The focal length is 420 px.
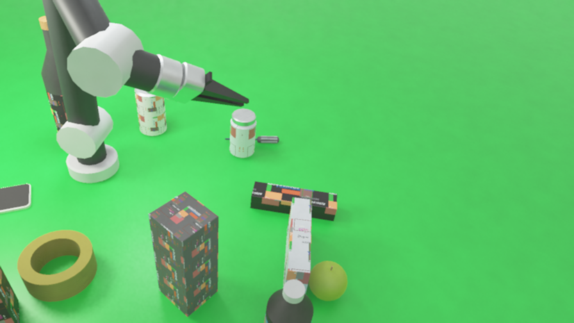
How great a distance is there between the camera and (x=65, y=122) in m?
0.940

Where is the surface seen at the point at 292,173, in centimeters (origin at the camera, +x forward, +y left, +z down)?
(101.6, -1.3, 2.9)

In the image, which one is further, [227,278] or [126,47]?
[227,278]

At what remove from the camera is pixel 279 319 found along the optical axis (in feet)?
1.931

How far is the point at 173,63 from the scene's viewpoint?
0.677 meters

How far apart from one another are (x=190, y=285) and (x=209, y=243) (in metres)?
0.079

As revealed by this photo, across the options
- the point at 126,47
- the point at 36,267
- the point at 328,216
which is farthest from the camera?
the point at 328,216

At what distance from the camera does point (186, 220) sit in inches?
24.09

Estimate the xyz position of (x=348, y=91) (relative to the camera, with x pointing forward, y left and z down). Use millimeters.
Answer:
(1353, -196, -225)

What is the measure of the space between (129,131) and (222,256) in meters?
0.458

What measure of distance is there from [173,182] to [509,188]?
2.704ft

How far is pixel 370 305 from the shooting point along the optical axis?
762 millimetres

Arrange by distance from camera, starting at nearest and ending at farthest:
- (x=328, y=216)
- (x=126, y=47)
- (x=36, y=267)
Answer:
(x=126, y=47), (x=36, y=267), (x=328, y=216)

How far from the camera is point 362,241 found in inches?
34.50

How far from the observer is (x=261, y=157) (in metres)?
1.047

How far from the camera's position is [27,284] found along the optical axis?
0.681 metres

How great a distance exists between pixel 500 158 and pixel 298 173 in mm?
579

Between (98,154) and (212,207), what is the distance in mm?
270

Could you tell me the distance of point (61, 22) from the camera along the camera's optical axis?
0.707 metres

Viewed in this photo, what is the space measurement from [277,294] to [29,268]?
0.415 meters

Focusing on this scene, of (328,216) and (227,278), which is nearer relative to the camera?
(227,278)

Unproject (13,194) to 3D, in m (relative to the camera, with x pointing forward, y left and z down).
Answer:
(0.858, 0.556, 0.067)
